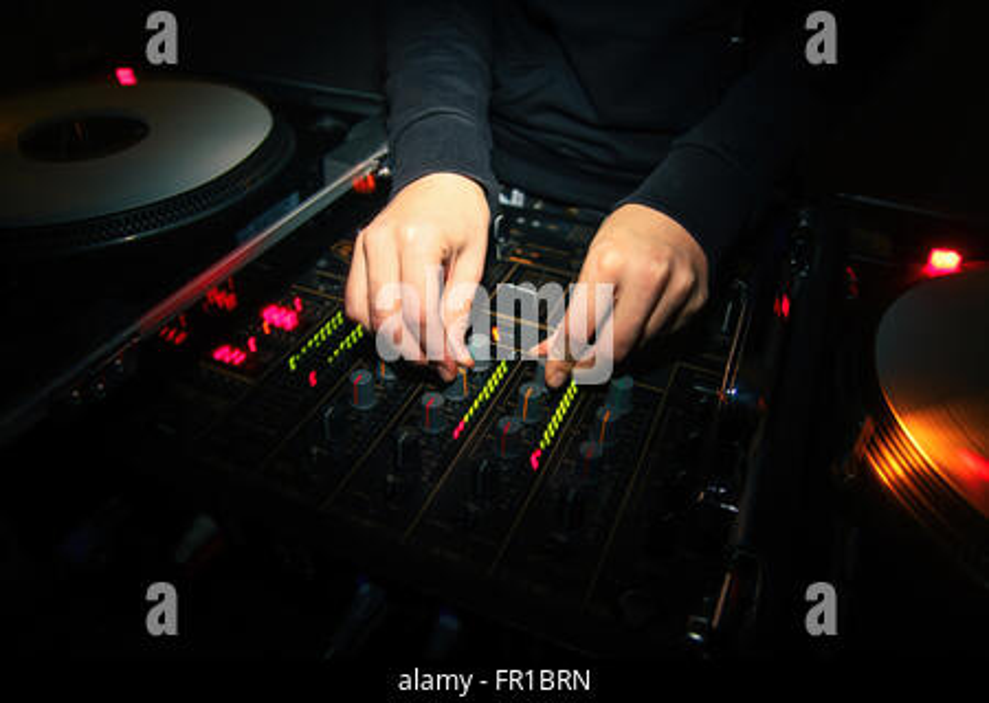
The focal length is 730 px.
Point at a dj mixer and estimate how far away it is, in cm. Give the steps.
Location: (464, 440)
Opposite edges: (139, 361), (737, 506)
Span in pixels = √((737 − 139)² + (506 − 361)²) = 615 px
Physical span ≈ 32.1 cm
Depth = focal length × physical span / span in pixels = 730 × 32.1 / 615 = 38.1 cm
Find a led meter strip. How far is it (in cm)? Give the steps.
Location: (554, 425)
Opposite edges: (532, 469), (574, 381)
Span in pixels = √((574 − 532)² + (469 − 381)²) = 98 px
Physical span ≈ 5.3 cm
Depth = focal length × physical span / span in pixels = 730 × 5.3 / 98 = 39.5 cm
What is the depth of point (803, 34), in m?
0.497
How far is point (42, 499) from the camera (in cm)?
37.5
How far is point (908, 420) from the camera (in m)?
0.376
